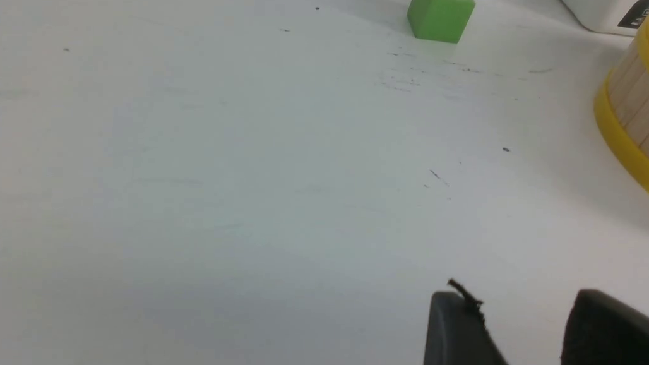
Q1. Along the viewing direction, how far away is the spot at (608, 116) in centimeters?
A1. 37.7 cm

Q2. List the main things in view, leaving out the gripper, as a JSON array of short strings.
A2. ["white table surface", "green block", "white object with a dark label", "round yellow-rimmed object"]

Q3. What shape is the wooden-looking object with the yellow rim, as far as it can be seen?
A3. Round, with a curved edge

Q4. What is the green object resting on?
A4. The green object is resting on the white, scuffed tabletop.

